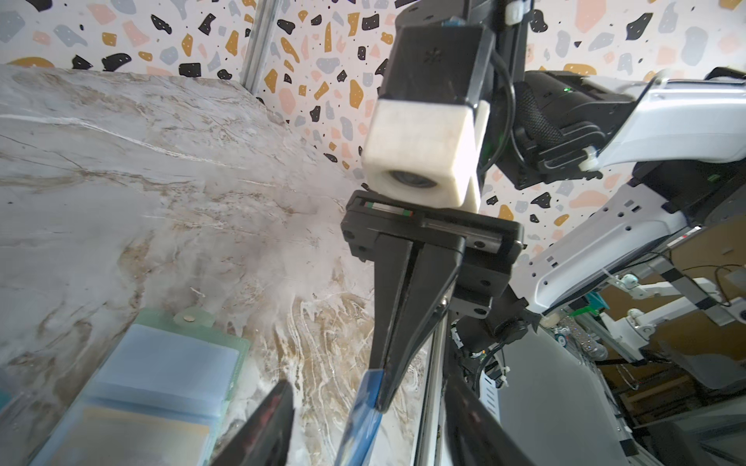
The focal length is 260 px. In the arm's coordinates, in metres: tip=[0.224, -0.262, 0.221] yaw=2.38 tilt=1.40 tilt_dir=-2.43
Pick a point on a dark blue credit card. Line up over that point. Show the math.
Dark blue credit card: at (365, 407)
Spot straight below the gripper: below the image
Offset right in the image ≈ 0.016 m
Offset up in the image ≈ 0.010 m
Image right, in the arm's axes = (cos(yaw), sin(yaw)) = (cos(2.38), sin(2.38)) = (-0.724, 0.690)
Image up, in the arm's axes = (-sin(yaw), cos(yaw)) = (-0.690, -0.724)
Move = offset right × image right + offset up × image up = 0.016 × (-0.724, 0.690) + 0.010 × (-0.690, -0.724) = (-0.018, 0.004) m
Goal = tip + move = (0.224, -0.262) + (-0.018, 0.004) = (0.206, -0.258) m
Distance to move = √((-0.018)² + 0.004²) = 0.018 m
Lined up already (within 0.02 m)? 0.018 < 0.02, so yes
